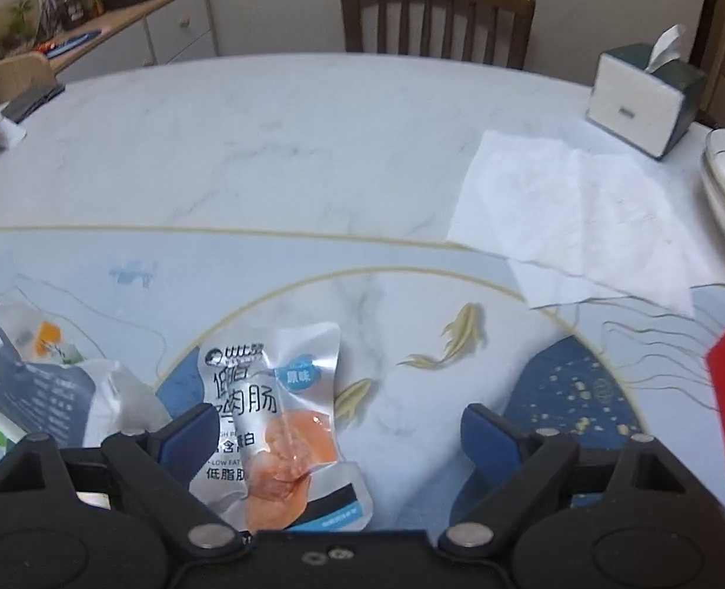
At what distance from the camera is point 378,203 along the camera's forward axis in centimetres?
27.6

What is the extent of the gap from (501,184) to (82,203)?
12.61 inches

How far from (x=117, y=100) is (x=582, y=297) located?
1.682ft

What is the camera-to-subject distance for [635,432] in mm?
175

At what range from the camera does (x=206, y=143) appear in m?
0.334

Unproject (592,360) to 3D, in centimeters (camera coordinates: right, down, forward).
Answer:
(11.9, 3.3, 20.1)

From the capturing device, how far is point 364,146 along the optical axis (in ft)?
1.051

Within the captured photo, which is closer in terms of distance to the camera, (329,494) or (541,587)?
(541,587)

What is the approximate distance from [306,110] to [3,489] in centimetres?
36.6

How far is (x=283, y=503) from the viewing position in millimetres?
148

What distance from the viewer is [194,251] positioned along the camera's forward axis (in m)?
0.253

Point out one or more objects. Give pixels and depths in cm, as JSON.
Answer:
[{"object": "silver sausage packet", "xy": [281, 424], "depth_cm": 16.9}, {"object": "tissue box", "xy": [645, 100], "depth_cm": 30.0}]

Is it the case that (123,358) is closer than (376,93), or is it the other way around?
(123,358)

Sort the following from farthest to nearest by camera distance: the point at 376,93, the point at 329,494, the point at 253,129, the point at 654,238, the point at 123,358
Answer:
the point at 376,93
the point at 253,129
the point at 654,238
the point at 123,358
the point at 329,494

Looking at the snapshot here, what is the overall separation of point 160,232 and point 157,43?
2.530 feet

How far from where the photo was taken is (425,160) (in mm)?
308

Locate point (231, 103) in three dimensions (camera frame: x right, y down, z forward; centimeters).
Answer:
(-12.4, -18.6, 38.1)

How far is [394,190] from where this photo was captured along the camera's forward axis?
285 mm
